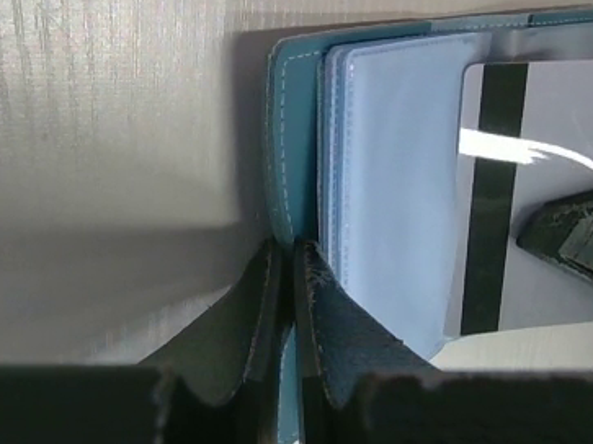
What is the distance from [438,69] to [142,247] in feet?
0.277

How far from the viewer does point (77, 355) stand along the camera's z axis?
0.127m

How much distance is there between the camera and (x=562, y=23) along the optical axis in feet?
0.613

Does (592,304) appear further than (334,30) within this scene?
Yes

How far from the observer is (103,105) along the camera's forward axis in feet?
0.376

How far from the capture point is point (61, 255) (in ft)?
0.388

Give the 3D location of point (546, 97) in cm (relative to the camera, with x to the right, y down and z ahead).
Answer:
(7.0, -3.5, 17.6)

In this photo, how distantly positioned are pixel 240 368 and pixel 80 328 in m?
0.058

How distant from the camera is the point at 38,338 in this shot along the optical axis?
0.394 ft

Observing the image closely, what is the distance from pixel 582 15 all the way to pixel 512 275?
83 millimetres

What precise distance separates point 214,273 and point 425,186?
0.061 meters

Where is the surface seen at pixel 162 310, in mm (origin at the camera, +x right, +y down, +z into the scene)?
(-28, 19, 137)

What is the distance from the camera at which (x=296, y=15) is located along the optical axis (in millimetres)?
137

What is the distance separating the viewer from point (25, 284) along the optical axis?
0.378 ft

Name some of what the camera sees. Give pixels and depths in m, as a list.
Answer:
- table [13,23]: 0.101 m
- card holder [288,129]: 0.136 m
- credit card [561,186]: 0.188 m

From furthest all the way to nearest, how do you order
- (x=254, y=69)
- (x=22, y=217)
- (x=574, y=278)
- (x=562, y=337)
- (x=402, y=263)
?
1. (x=562, y=337)
2. (x=574, y=278)
3. (x=402, y=263)
4. (x=254, y=69)
5. (x=22, y=217)

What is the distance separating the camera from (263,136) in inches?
5.44

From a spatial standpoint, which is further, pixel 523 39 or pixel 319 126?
pixel 523 39
